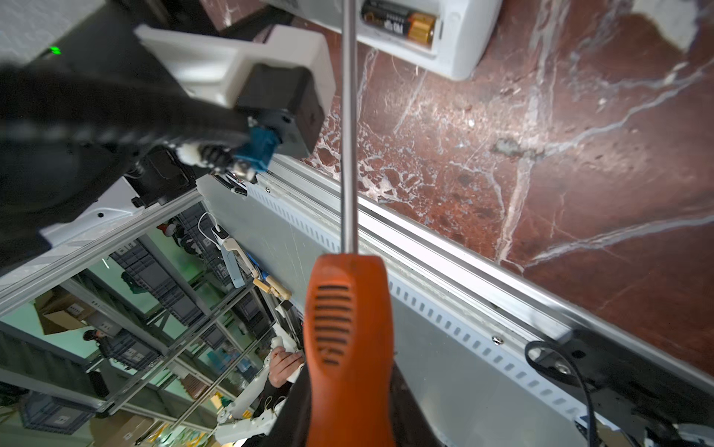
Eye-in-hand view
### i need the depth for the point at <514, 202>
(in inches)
6.6 in

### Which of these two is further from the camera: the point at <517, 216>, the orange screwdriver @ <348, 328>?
The point at <517, 216>

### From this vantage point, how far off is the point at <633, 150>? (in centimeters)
11.9 cm

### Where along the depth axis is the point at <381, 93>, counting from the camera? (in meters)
0.188 m

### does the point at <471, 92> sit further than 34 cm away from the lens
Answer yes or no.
No

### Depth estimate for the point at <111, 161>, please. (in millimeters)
143 mm

